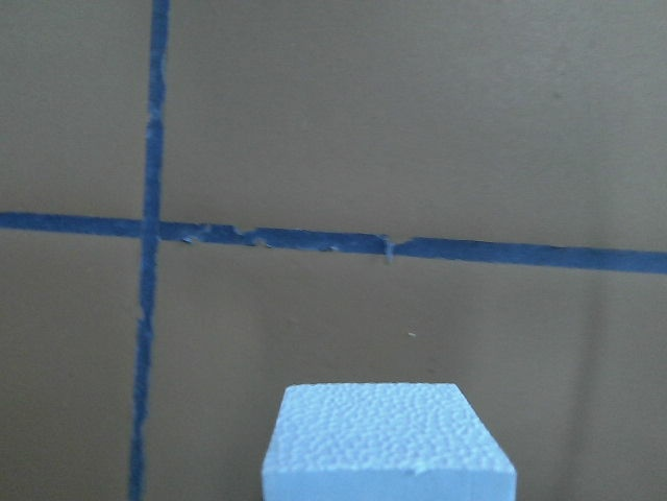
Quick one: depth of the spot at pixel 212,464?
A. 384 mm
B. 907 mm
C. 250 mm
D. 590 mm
C. 250 mm
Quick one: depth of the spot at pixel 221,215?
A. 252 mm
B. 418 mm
A. 252 mm
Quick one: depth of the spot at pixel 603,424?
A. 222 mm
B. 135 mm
A. 222 mm
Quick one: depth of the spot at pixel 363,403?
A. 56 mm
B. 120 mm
B. 120 mm
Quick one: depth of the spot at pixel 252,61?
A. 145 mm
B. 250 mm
B. 250 mm
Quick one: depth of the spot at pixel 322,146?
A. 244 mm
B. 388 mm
A. 244 mm
